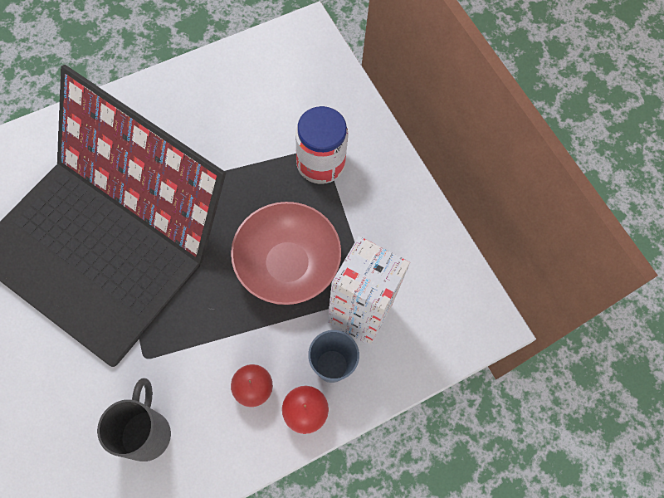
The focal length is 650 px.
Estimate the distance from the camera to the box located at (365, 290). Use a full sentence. From where the picture was taken, the box located at (365, 290) is about 82.2cm away.
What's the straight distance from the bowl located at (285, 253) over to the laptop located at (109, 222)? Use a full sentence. The distance separating the bowl located at (285, 253) and the laptop located at (109, 222) is roughly 29.1cm.
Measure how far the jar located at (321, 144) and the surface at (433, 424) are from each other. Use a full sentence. The segment joining the jar located at (321, 144) and the surface at (433, 424) has a length of 87.3cm.
